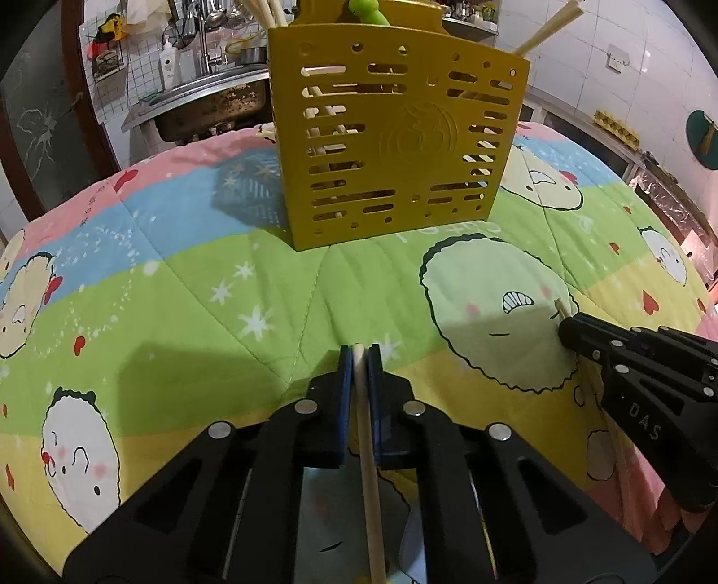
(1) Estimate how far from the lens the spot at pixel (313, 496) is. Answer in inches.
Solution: It's about 3.4 inches away.
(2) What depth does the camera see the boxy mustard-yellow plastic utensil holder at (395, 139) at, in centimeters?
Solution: 13.1 centimeters.
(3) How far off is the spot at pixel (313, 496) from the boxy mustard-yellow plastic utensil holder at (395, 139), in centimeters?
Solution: Around 17.2 centimeters, point to point.
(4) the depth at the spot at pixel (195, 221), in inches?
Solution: That's 7.1 inches.
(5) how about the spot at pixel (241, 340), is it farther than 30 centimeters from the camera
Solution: No.
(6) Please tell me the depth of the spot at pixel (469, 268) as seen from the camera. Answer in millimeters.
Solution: Estimated at 161 millimeters.
